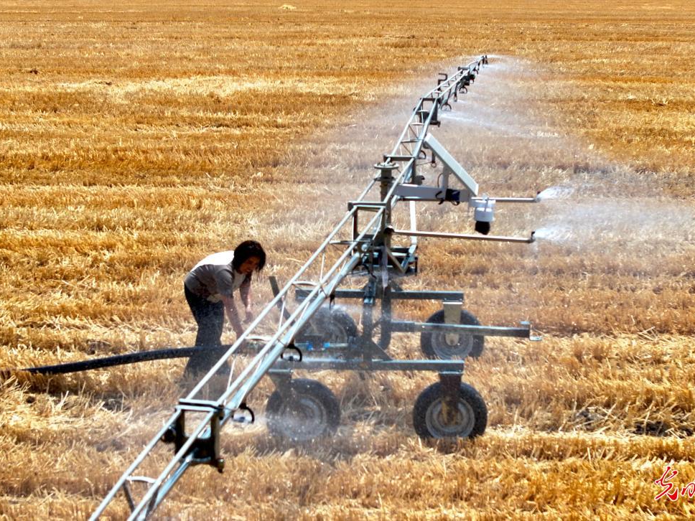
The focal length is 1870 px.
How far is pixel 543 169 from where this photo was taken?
22.9 metres

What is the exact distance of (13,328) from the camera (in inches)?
526

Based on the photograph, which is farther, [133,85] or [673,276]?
[133,85]

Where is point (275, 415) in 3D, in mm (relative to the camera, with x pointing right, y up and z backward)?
(-406, -874, -10492)

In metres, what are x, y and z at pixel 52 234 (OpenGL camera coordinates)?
(-2.79, 0.25, -17.69)

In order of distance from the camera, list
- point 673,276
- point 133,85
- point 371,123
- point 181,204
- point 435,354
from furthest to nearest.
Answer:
point 133,85, point 371,123, point 181,204, point 673,276, point 435,354

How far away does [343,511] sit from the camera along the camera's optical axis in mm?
9055

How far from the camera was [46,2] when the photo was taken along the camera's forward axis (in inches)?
3046

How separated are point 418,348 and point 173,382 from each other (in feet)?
7.15

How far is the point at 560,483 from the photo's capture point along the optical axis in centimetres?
948

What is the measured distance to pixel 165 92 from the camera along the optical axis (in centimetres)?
3256

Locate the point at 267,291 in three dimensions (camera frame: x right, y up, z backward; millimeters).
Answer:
(-646, -252, -15054)

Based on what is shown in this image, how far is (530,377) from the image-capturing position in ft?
39.4

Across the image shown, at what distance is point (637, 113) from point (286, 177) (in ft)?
29.7

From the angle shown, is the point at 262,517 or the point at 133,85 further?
the point at 133,85

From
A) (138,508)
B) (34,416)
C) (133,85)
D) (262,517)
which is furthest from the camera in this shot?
(133,85)

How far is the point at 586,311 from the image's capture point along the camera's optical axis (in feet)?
47.0

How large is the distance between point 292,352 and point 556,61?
31.1 meters

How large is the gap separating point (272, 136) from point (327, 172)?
3.68m

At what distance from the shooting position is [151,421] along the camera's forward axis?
11.0 m

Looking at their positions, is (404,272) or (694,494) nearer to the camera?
(694,494)

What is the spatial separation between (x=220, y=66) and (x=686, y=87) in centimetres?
1013

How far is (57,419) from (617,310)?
16.7ft
